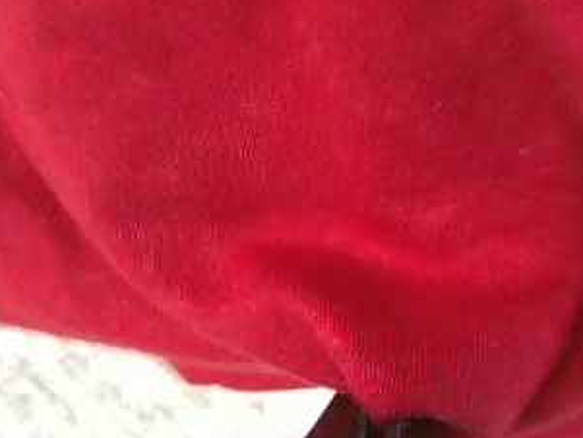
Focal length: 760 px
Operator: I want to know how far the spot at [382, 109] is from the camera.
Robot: around 13.0 cm
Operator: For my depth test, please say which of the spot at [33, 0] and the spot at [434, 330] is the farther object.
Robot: the spot at [33, 0]
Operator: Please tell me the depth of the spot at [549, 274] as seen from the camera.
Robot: around 12.7 cm
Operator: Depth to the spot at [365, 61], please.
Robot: around 12.9 cm
